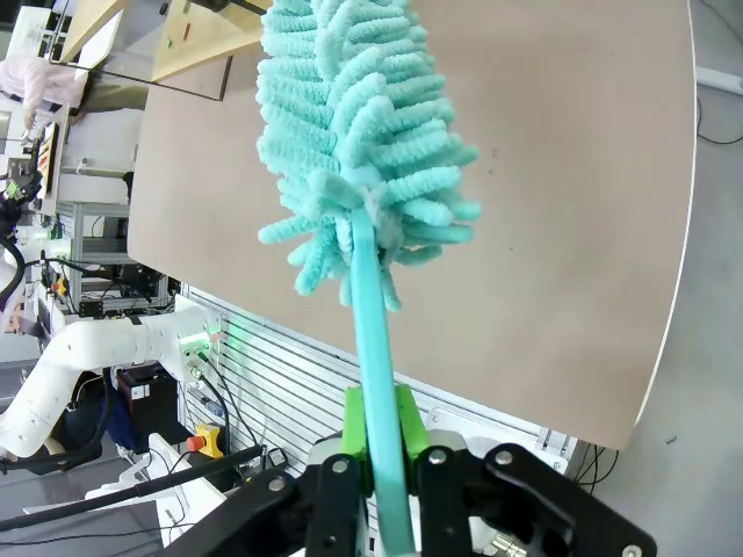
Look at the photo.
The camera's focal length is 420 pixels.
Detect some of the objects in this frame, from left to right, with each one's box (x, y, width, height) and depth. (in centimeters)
light wooden board: [129, 0, 566, 448]; 38.2 cm
light wooden board: [152, 0, 110, 81]; 52.4 cm

